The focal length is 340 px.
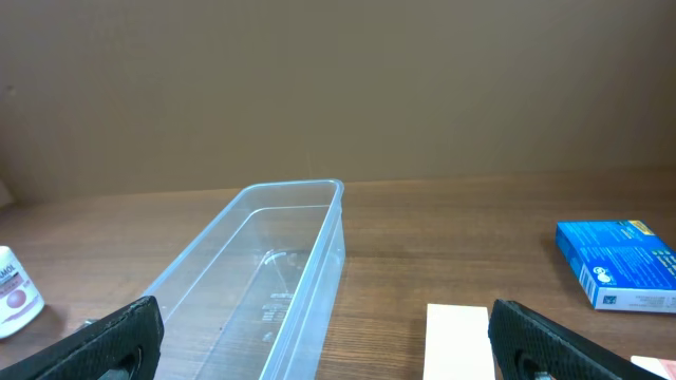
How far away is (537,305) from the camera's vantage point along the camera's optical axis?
32.2cm

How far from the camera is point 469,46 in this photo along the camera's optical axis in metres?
0.500

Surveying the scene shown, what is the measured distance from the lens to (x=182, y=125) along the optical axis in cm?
66.6

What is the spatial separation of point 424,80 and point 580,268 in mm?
335

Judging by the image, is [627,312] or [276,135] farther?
[276,135]

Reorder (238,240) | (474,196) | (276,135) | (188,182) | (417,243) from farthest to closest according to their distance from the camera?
1. (188,182)
2. (276,135)
3. (474,196)
4. (417,243)
5. (238,240)

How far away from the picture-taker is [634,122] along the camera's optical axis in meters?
0.500

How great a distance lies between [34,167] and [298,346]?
891 millimetres

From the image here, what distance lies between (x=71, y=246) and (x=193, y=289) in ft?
1.384

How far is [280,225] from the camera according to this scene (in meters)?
0.453

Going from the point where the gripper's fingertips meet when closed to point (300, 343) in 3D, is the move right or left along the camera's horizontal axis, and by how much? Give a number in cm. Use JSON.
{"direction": "left", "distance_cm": 2.6}

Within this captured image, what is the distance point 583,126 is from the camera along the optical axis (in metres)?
0.517

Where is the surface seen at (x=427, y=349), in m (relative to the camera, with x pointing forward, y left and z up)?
(0.268, -0.073, -0.127)

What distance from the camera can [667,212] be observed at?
0.421m

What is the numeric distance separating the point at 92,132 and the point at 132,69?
193mm

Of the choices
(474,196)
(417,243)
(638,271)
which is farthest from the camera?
(474,196)

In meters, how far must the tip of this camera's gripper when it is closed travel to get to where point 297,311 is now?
0.157

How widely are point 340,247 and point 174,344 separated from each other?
0.632ft

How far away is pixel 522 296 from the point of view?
0.336m

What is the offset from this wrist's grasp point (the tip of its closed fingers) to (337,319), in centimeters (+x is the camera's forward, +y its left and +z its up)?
(25.2, -0.3, -9.8)

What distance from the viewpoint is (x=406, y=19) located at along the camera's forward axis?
0.501 metres

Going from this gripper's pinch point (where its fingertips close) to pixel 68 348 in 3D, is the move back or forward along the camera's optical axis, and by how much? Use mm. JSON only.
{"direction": "back", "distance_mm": 32}

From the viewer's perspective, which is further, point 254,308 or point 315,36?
point 315,36

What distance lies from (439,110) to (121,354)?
1.795 ft

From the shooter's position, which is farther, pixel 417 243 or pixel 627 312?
pixel 417 243

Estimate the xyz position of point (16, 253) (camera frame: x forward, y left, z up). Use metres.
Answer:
(0.595, 0.558, -0.114)

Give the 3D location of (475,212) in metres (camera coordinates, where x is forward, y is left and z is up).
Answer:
(0.487, -0.200, -0.034)
